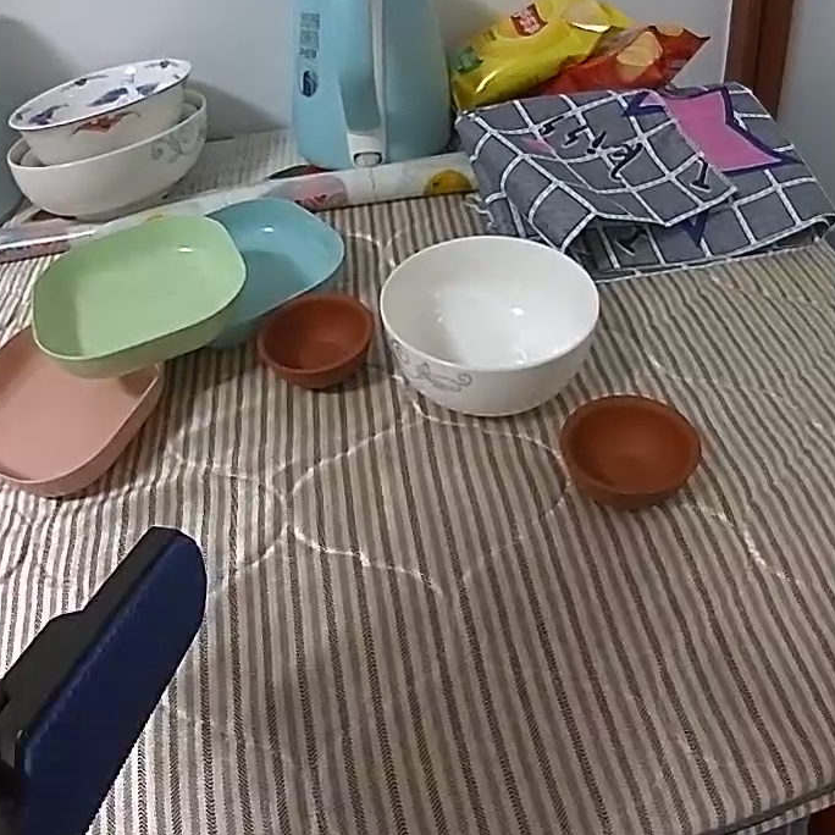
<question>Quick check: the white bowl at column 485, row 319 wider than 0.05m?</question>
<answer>yes</answer>
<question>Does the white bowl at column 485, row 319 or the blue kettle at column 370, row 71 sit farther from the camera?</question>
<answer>the blue kettle</answer>
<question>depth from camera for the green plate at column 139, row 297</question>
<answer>0.454m</answer>
